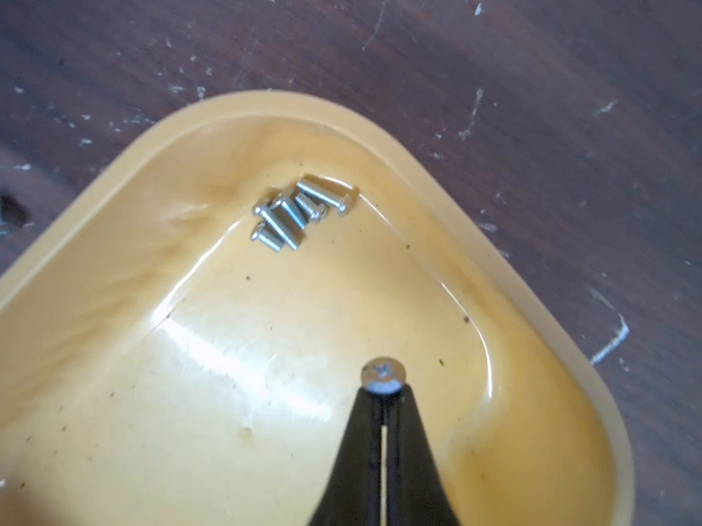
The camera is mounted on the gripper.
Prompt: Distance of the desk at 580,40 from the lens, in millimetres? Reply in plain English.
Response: From the viewpoint of this photo, the desk at 580,40 is 147 millimetres away.

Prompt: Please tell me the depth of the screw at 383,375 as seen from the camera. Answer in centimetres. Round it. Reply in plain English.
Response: Looking through the camera, the screw at 383,375 is about 9 centimetres away.

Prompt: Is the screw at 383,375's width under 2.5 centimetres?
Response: yep

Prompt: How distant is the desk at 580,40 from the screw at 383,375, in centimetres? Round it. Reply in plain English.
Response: The direct distance between the screw at 383,375 and the desk at 580,40 works out to 15 centimetres.

